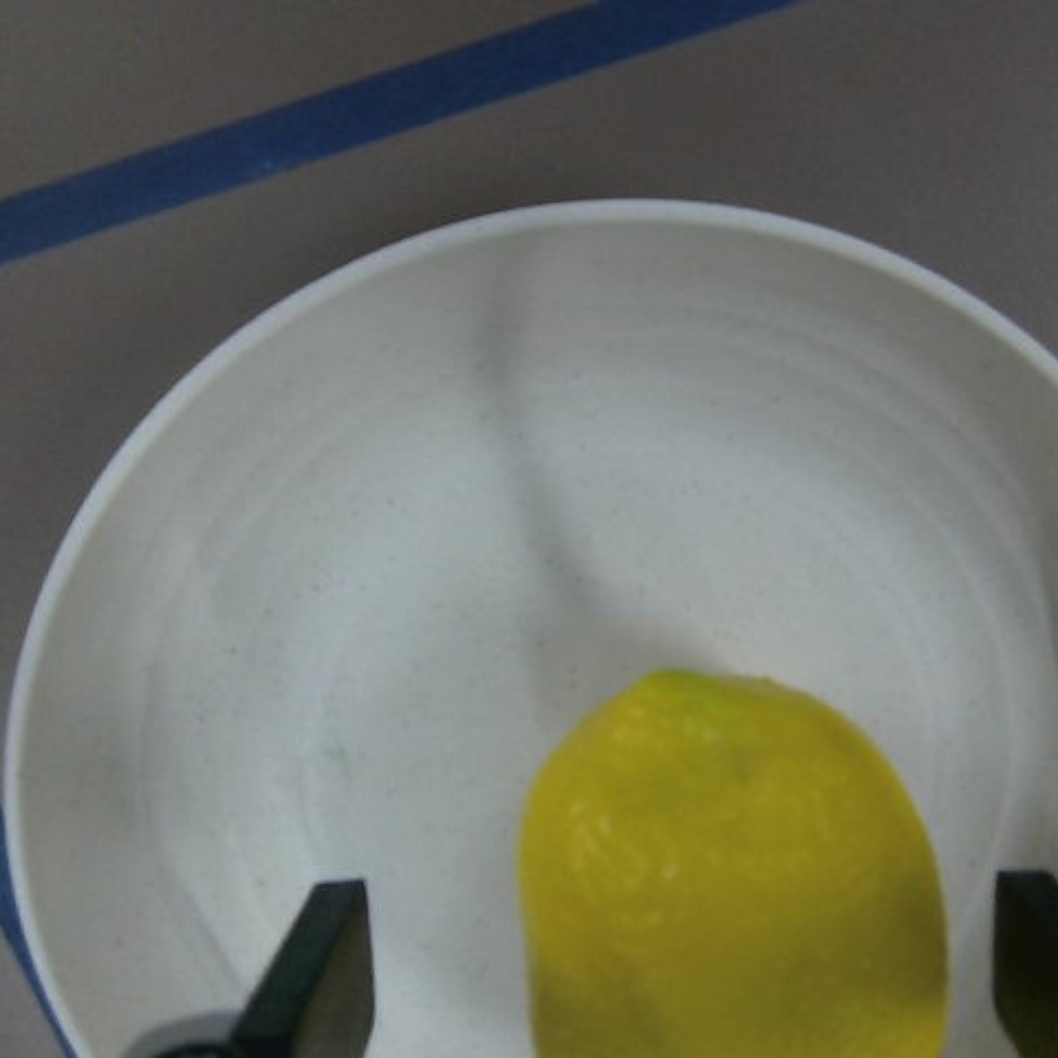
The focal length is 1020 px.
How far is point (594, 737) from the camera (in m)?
0.15
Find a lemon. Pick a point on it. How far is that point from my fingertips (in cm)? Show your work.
Where the fingertips would meet: pixel (675, 901), depth ≈ 16.0 cm
Lemon: pixel (735, 902), depth ≈ 13.3 cm
Forward = object depth - fingertip depth = 13.3 - 16.0 = -2.7 cm
Right of the fingertips ≈ 0.6 cm
Down from the fingertips ≈ -1.0 cm
Total distance = sqrt(forward^2 + right^2 + down^2) = sqrt((-2.7)^2 + 0.6^2 + (-1.0)^2) = 2.9 cm
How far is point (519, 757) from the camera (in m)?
0.19
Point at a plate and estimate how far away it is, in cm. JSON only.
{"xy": [554, 452], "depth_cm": 17.5}
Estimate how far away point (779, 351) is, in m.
0.17
